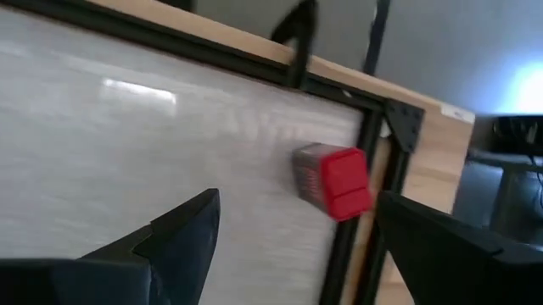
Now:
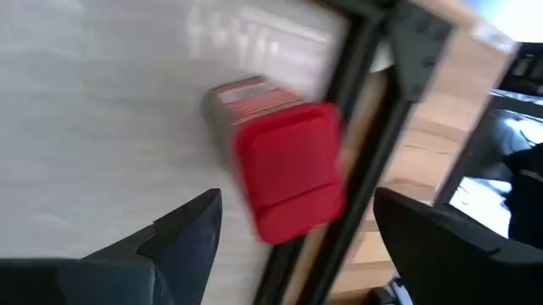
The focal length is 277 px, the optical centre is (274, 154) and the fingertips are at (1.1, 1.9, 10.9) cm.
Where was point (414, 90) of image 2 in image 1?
[408, 146]
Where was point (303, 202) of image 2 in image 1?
[353, 192]
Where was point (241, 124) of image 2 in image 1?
[320, 156]
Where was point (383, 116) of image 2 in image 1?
[393, 163]
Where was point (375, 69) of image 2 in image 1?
[382, 136]
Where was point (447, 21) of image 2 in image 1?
[419, 107]
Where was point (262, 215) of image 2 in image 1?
[333, 201]
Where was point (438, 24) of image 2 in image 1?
[413, 109]
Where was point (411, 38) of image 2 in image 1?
[399, 118]
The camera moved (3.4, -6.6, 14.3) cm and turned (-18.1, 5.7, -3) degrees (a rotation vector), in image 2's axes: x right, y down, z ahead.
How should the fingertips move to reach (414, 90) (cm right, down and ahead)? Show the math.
Match in image 1: (408, 146)
Lens distortion: small
Corrected for the turn = (408, 146) rotated by (18.1, -5.7, 3) degrees = (384, 64)
Parallax in x = 384 - 414 = -30 px
Pixels from centre = 384 - 274 = 110 px
Depth = (focal length × move right - pixels from centre × move ahead) / parallax = (277 × 3.4 - 110 × 14.3) / (-30) = (941.8 - 1573) / (-30) = -631.2 / (-30) = 21.0 cm
Right of the camera ≈ 10.8 cm
Down from the camera ≈ -4.9 cm
Offset = (right, down, depth) - fingertips = (10.8, -4.9, 21.0) - (1.1, 1.9, 10.9) = (9.7, -6.8, 10.1) cm
If I closed now, would that point be between the fingertips? no
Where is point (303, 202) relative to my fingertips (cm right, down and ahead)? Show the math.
Match in image 1: (353, 192)
Lens distortion: small
Corrected for the turn = (353, 192) rotated by (18.1, -5.7, 3) degrees = (324, 107)
Parallax in y = 107 - 202 = -95 px
Pixels from centre = 107 - 154 = -47 px
Depth = (focal length × move down - pixels from centre × move ahead) / parallax = (277 × (-6.6) - (-47) × 14.3) / (-95) = (-1828.2 - (-672.1)) / (-95) = -1156.1 / (-95) = 12.2 cm
Right of the camera = (x - centre x) × depth / focal length = (303 - 274) × 12.2 / 277 = 1.3 cm
Down from the camera = (y - centre y) × depth / focal length = (202 - 154) × 12.2 / 277 = 2.1 cm
Offset = (right, down, depth) - fingertips = (1.3, 2.1, 12.2) - (1.1, 1.9, 10.9) = (0.2, 0.2, 1.3) cm
If I closed now, would that point be between the fingertips? maybe
